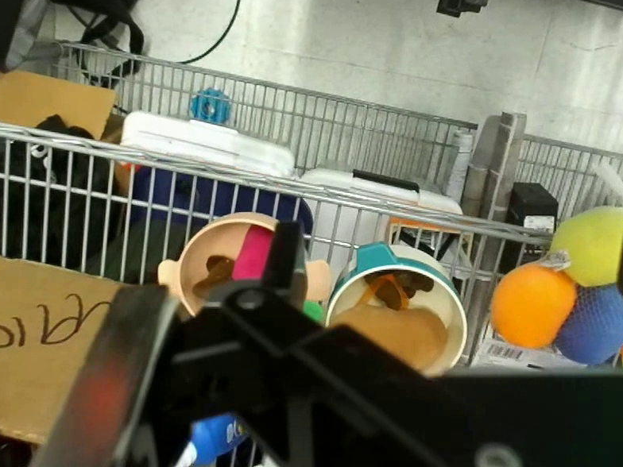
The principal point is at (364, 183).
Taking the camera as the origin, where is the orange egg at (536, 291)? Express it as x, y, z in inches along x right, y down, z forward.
(6.1, 3.8, 20.3)

